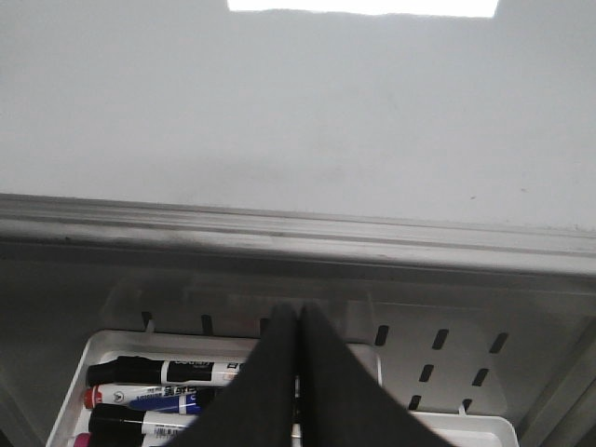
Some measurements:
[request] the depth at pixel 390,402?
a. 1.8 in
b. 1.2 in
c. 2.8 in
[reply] c
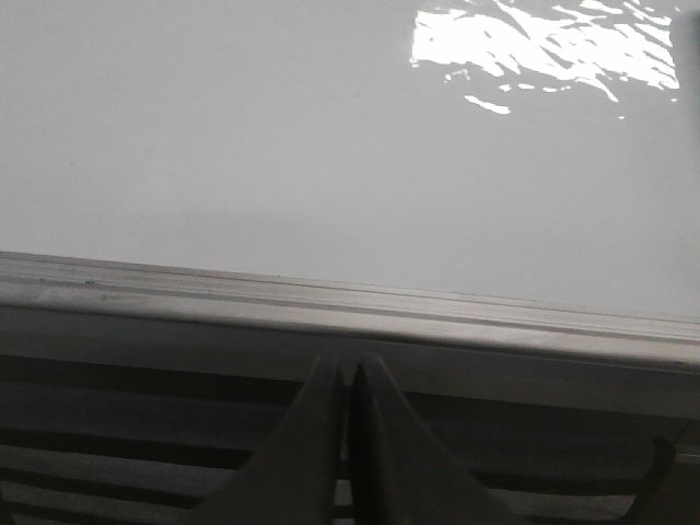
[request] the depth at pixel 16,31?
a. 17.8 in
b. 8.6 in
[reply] b
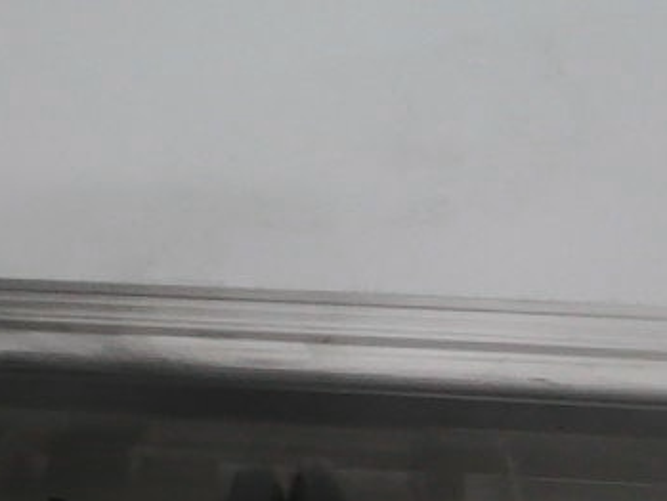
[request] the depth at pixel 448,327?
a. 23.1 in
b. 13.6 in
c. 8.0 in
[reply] c
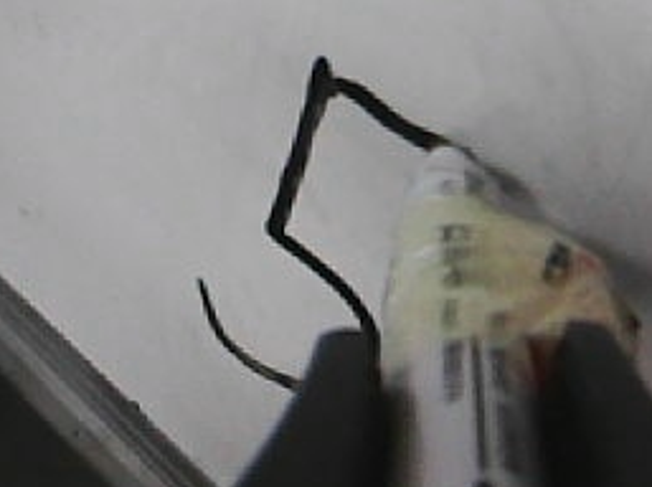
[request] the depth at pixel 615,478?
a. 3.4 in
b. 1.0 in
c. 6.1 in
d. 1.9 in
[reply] a
